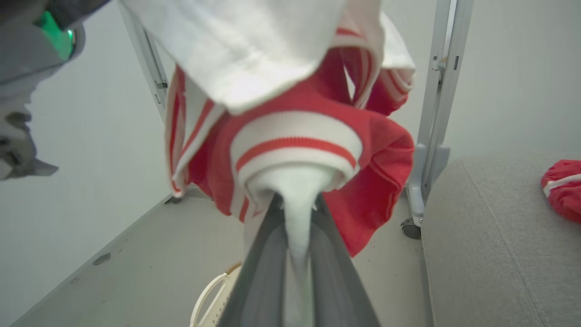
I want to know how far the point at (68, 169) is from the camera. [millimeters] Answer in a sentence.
The point at (68, 169) lies at roughly 604 millimeters from the camera.
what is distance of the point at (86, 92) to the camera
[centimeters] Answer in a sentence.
The estimated depth of the point at (86, 92) from the camera is 62.3 centimeters.
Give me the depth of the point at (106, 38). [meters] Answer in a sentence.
Along the camera's viewing axis, the point at (106, 38) is 0.658 meters out.
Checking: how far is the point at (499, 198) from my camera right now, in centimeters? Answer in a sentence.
From where the picture was taken, the point at (499, 198) is about 32.8 centimeters away.
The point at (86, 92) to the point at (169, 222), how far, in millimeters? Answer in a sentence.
A straight line from the point at (86, 92) to the point at (169, 222) would be 543 millimeters long.
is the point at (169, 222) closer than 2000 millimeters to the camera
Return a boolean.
True
